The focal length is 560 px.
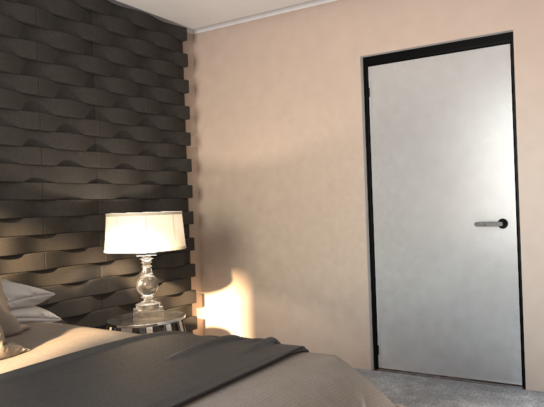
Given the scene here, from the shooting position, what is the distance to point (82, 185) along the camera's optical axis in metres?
3.60

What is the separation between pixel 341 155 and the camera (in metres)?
3.75

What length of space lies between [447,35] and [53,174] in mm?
2491

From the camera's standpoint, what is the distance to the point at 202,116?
449 centimetres

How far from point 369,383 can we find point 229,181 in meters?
2.59

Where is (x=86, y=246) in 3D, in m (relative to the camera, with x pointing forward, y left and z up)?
(3.60, 1.12, -0.27)

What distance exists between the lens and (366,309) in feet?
12.0

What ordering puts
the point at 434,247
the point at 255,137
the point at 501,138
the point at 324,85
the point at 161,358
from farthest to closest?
the point at 255,137 → the point at 324,85 → the point at 434,247 → the point at 501,138 → the point at 161,358

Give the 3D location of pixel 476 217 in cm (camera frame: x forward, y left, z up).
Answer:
(325, -124, -9)

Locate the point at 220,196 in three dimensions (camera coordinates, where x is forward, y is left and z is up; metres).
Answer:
(4.39, 0.39, 0.05)

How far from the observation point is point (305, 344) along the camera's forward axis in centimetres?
395

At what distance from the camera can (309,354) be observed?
2.03 meters

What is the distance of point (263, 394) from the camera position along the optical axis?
5.33 feet

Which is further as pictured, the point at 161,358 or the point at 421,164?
the point at 421,164

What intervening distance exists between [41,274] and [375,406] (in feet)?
7.41

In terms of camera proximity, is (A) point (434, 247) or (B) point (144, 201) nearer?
(A) point (434, 247)

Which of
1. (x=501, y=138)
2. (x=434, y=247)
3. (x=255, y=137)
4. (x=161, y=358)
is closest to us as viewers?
(x=161, y=358)

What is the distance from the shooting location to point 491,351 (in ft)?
10.5

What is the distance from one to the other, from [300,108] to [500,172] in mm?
1473

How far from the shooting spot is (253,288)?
4216 mm

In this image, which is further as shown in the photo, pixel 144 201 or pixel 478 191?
pixel 144 201

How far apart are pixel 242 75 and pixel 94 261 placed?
169 centimetres

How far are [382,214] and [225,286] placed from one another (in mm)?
1432
